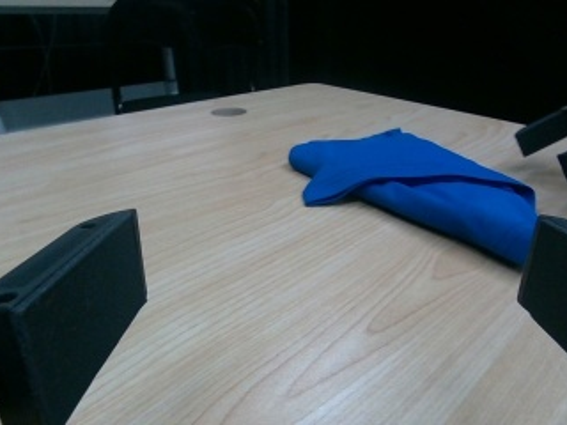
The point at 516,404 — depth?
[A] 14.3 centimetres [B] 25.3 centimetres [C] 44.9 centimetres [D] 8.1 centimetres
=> A
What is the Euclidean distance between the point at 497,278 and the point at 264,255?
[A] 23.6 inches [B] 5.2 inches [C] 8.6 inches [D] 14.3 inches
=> B
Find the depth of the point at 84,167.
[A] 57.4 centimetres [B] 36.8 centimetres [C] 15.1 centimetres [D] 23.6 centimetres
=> B
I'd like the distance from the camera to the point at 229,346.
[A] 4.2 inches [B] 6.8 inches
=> B
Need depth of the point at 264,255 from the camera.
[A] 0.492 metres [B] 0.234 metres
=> B
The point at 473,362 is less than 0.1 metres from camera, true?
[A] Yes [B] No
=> B
